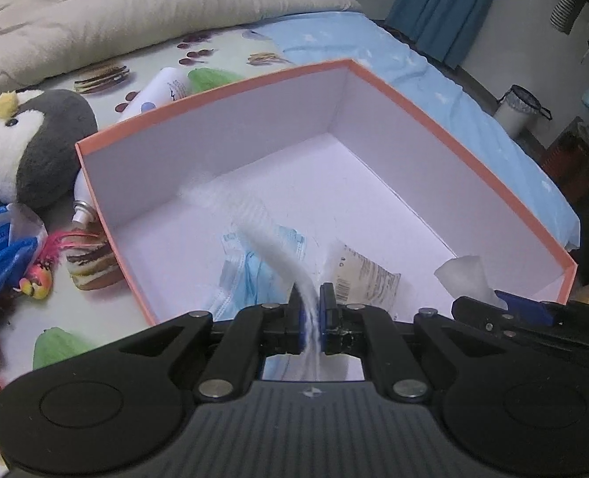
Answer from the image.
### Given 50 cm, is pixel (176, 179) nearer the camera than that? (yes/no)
yes

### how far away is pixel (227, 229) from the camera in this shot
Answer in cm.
33.1

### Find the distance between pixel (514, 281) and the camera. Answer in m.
0.303

